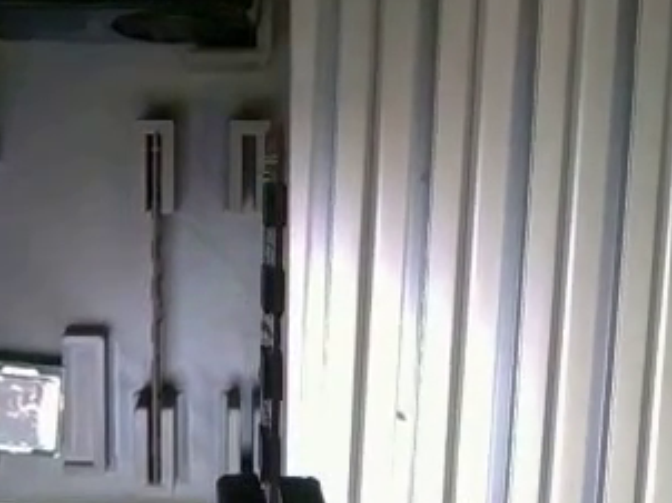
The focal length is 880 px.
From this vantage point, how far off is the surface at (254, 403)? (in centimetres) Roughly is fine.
36 centimetres
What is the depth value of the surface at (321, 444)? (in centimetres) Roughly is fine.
37 centimetres
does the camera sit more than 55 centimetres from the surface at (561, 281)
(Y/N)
N
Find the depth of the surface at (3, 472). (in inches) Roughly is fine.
14 inches
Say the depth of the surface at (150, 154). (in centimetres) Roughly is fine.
32 centimetres
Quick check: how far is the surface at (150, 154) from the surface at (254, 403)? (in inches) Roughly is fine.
4 inches
